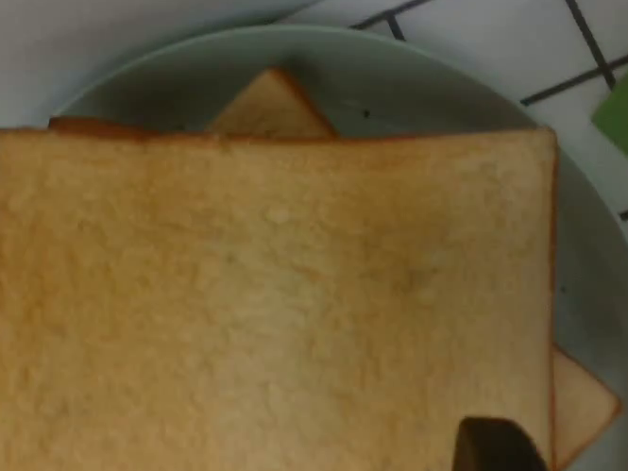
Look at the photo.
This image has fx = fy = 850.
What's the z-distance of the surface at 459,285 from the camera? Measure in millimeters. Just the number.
181

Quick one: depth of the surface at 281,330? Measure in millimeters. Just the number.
180

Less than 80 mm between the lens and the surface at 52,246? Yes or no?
no

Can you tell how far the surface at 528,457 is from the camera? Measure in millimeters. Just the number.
102

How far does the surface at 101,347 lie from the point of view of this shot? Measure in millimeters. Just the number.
177

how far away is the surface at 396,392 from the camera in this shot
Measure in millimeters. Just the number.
177

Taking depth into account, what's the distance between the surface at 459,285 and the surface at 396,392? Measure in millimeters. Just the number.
26

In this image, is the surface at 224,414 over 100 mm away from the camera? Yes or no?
yes

